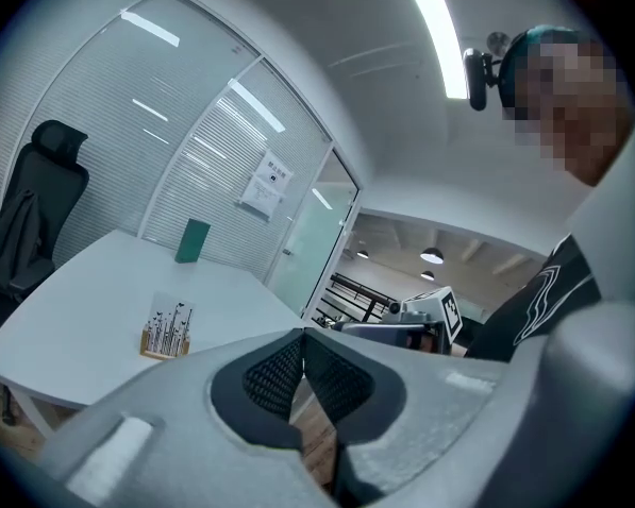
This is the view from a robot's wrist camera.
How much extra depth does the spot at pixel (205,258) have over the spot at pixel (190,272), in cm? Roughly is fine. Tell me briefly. My estimate is 34 centimetres.
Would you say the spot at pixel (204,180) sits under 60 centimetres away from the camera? no
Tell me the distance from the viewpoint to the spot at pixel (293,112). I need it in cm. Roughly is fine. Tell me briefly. 115 centimetres.
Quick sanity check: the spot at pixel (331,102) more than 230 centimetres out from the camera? no
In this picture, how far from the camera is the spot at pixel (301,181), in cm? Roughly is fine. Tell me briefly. I'd say 147 centimetres.
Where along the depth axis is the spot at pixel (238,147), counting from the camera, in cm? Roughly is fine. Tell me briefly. It's roughly 96 centimetres from the lens.
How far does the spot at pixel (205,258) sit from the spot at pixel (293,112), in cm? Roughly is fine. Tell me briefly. Roughly 147 centimetres in a straight line.
